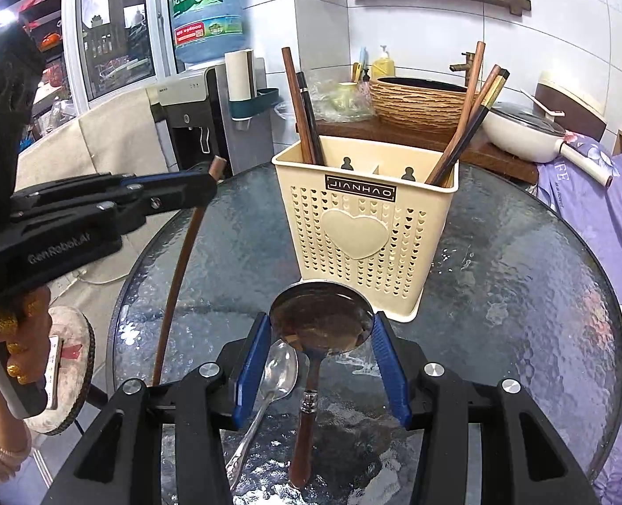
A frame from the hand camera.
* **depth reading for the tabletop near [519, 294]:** 26.5 cm
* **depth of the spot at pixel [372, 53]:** 94.8 cm
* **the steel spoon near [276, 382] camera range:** 21.6 cm
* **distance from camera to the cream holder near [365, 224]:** 20.6 cm
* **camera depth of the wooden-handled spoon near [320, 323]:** 11.4 cm
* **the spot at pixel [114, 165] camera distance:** 79.2 cm
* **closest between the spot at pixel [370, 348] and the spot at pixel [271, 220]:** The spot at pixel [370, 348]
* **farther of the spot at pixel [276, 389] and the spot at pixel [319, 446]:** The spot at pixel [276, 389]
